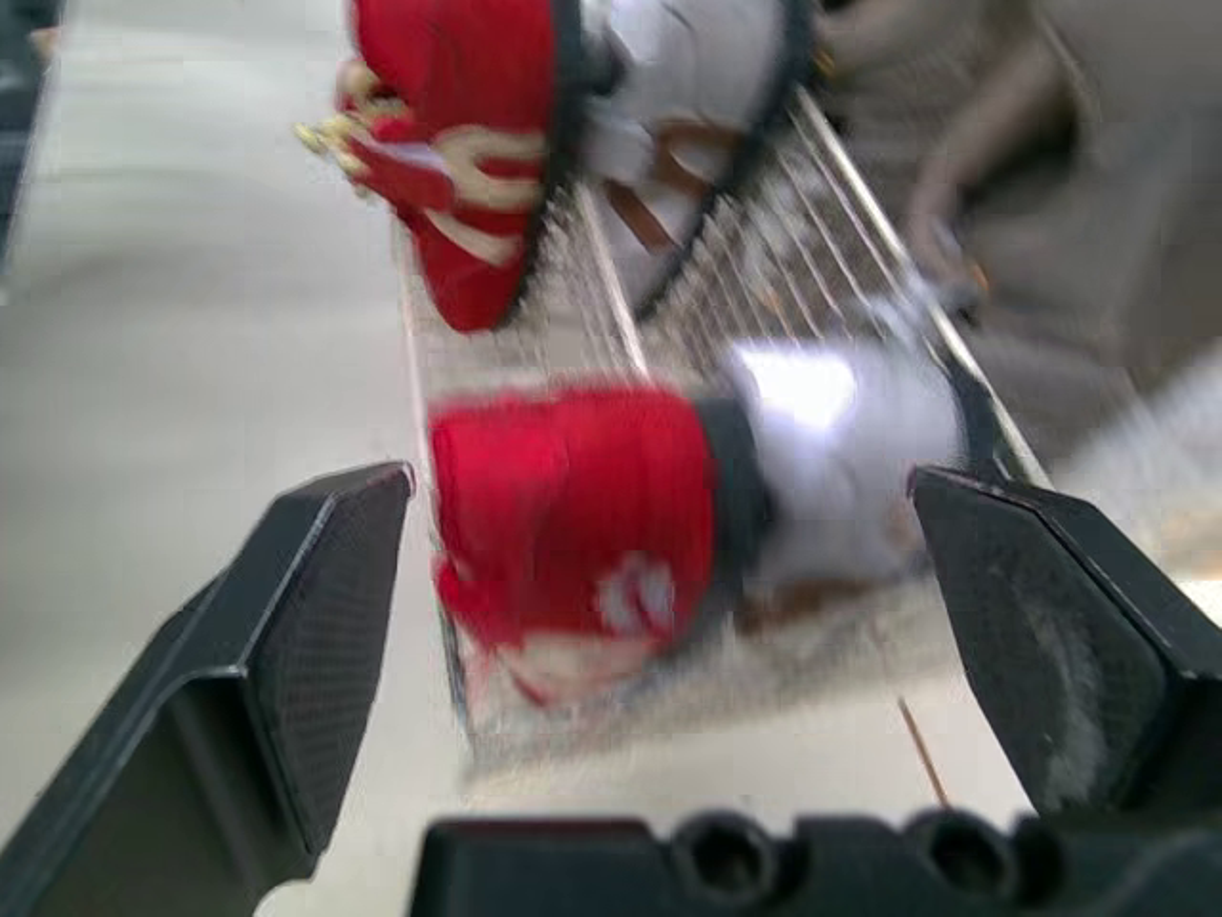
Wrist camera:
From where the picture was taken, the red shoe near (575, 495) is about 6.0 in away.
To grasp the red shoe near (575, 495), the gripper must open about 2.3 in.
